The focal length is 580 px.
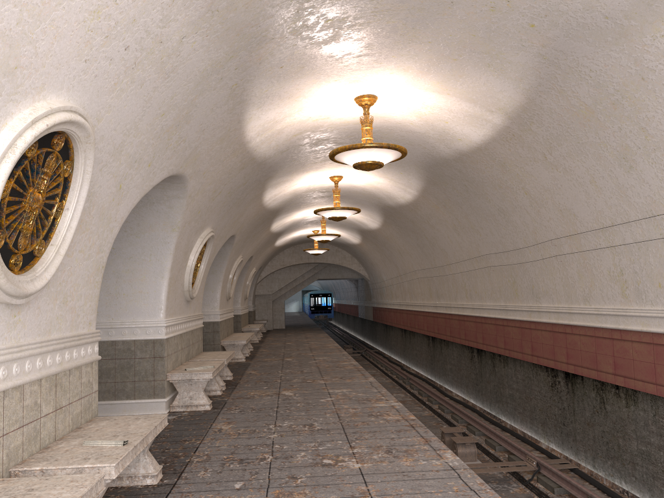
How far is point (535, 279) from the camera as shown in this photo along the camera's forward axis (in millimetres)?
9064

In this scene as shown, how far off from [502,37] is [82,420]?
500cm

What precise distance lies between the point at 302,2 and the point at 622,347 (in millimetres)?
5315

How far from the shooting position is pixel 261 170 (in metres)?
9.42

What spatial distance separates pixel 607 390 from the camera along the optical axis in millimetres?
7349

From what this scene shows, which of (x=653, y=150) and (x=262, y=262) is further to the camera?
(x=262, y=262)

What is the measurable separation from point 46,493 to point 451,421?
9.44 m

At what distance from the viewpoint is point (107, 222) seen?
15.9ft

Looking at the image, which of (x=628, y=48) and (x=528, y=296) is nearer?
(x=628, y=48)

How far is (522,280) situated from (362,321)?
908 inches

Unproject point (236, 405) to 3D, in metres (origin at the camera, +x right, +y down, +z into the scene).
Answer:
(-1.32, 2.17, 7.96)

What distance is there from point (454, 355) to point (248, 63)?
10.6 m

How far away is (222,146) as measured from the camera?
22.4 feet

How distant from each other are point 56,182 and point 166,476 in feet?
8.64

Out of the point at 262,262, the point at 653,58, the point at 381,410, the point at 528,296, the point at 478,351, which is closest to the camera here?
the point at 653,58

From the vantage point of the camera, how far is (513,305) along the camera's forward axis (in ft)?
32.9

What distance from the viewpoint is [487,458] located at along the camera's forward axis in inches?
355

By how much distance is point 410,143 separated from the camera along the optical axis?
922 cm

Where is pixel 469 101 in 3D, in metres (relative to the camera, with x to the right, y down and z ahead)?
(1.68, -1.79, 6.99)

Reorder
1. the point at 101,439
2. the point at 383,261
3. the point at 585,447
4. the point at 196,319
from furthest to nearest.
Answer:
the point at 383,261
the point at 196,319
the point at 585,447
the point at 101,439

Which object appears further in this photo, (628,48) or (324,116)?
(324,116)

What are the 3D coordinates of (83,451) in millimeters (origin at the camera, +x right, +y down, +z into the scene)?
(-1608, 1310, 3719)

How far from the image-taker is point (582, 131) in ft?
20.1
